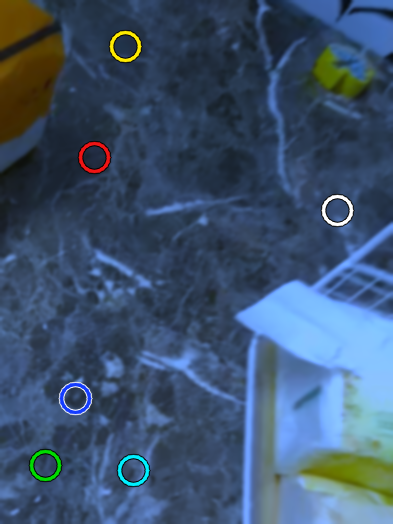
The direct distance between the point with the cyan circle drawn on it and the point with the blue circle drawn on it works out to five centimetres.
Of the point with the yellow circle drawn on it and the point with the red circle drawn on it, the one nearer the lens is the point with the red circle drawn on it.
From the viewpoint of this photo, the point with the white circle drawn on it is forty-nine centimetres away.
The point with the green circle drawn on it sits twenty-four centimetres from the camera.
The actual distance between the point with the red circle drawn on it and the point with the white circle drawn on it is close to twenty centimetres.
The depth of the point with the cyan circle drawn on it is twenty-six centimetres.
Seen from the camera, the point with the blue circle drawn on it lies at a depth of twenty-seven centimetres.
